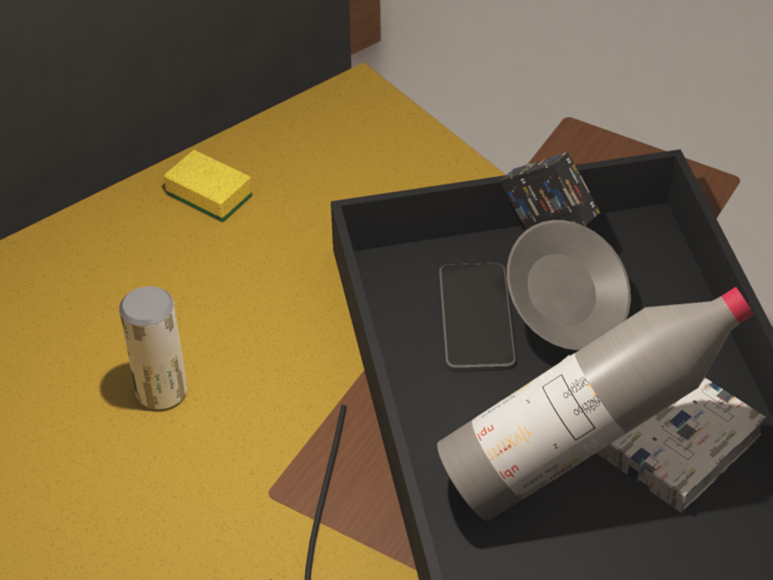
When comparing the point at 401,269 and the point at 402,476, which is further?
the point at 401,269

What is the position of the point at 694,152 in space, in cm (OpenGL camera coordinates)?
(61.8, 27.7, -312.2)

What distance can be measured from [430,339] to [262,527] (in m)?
0.290

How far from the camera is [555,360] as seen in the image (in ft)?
5.332

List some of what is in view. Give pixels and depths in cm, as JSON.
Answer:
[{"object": "can", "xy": [153, 347], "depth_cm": 151.7}, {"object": "phone", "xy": [476, 317], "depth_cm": 165.8}]

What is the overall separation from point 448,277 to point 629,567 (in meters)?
0.404

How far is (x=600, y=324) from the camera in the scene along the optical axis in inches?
63.81

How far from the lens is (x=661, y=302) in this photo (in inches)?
66.19

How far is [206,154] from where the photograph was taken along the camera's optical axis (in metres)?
1.863

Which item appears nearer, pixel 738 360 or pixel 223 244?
pixel 738 360

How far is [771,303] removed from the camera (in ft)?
9.284

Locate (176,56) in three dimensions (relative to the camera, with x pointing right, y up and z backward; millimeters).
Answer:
(-248, 276, -1834)

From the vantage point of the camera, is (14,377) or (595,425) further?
(14,377)

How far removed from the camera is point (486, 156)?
312.0cm

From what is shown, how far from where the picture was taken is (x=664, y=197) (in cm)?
178.2

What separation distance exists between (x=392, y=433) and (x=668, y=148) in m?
1.804

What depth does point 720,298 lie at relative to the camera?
1.412 m

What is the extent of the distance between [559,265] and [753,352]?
0.218 meters
